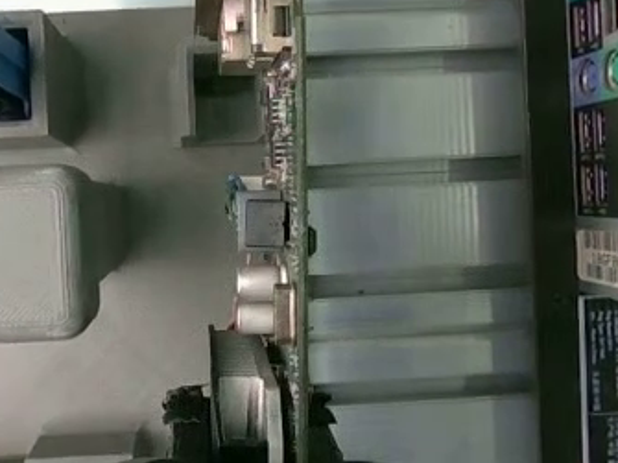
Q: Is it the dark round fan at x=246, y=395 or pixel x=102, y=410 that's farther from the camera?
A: Pixel x=102, y=410.
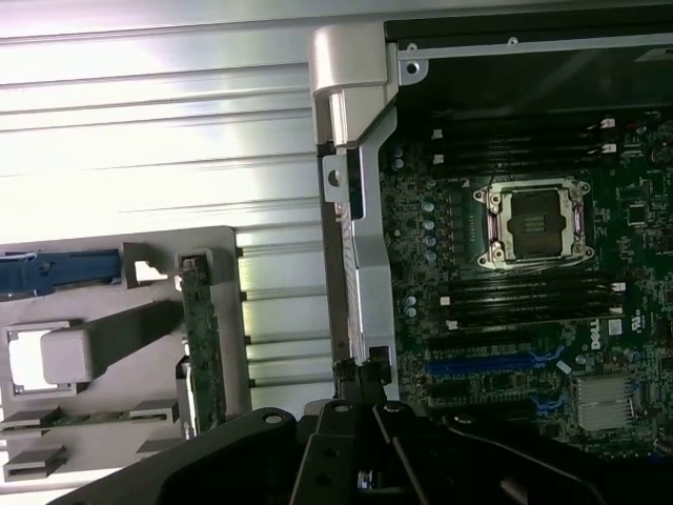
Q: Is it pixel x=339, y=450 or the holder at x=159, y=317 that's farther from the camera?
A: The holder at x=159, y=317.
